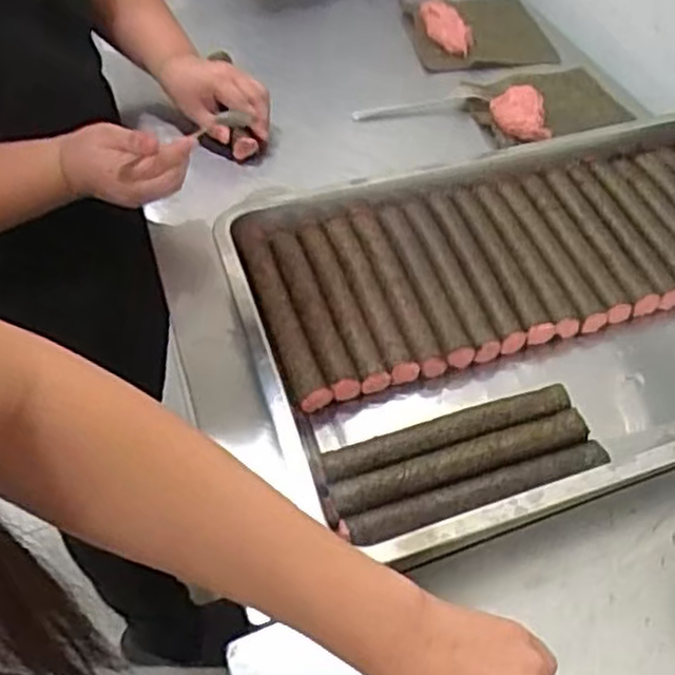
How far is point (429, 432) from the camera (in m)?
0.56
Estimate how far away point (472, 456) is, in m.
0.54
